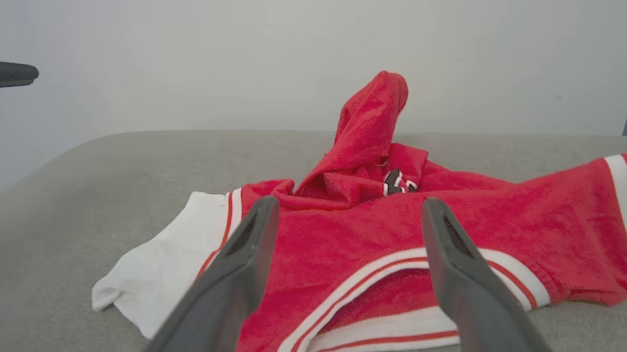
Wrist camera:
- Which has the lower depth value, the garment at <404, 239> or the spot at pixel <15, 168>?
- the garment at <404, 239>
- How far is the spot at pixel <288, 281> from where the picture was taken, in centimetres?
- 25.0cm
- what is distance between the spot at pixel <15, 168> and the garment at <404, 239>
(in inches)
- 45.3in
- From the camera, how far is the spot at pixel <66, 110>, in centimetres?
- 85.9cm
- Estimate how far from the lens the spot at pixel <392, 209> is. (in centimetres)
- 25.2cm
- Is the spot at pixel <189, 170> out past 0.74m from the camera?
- no
